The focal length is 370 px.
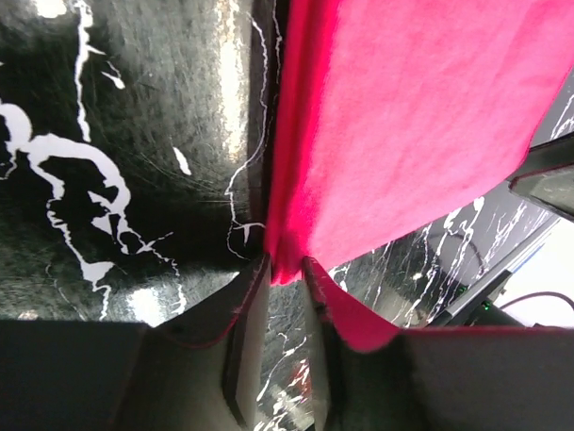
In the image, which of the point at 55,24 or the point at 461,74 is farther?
the point at 461,74

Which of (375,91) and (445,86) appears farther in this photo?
(445,86)

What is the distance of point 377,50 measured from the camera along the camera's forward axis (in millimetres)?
115

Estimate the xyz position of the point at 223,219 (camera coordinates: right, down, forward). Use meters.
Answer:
(-0.022, 0.001, 0.126)

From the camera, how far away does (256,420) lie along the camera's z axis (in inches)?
9.34

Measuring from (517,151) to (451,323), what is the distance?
29.6 centimetres

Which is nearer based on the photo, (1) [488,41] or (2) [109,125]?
(2) [109,125]

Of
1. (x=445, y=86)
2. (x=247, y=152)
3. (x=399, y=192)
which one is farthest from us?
(x=399, y=192)

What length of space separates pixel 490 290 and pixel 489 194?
0.290m

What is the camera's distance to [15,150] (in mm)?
77

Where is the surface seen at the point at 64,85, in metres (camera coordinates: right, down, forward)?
(-0.047, -0.027, 0.076)

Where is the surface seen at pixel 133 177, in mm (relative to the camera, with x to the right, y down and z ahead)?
(-41, -10, 97)

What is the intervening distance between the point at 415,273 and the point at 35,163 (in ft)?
0.877

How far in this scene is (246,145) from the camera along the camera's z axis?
11.6 cm

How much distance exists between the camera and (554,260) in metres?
0.728

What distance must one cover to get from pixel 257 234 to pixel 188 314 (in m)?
0.060

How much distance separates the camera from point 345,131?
12.6 centimetres

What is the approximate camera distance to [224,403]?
6.0cm

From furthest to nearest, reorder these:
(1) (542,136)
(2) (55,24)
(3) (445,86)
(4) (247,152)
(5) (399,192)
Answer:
(1) (542,136)
(5) (399,192)
(3) (445,86)
(4) (247,152)
(2) (55,24)

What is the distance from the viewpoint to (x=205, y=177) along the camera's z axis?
0.112 metres

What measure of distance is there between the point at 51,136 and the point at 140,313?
2.63 inches

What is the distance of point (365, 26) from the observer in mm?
106
